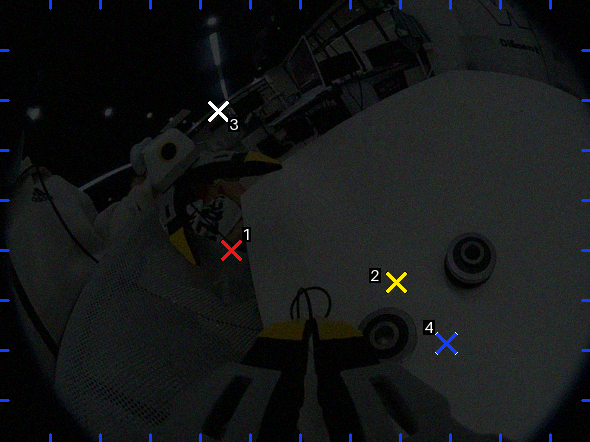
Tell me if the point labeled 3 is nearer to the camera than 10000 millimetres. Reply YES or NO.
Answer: YES
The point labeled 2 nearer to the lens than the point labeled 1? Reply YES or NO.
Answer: YES
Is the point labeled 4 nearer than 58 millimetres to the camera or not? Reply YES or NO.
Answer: NO
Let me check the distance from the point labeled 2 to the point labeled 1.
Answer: The point labeled 2 and the point labeled 1 sit about 249 millimetres from each other.
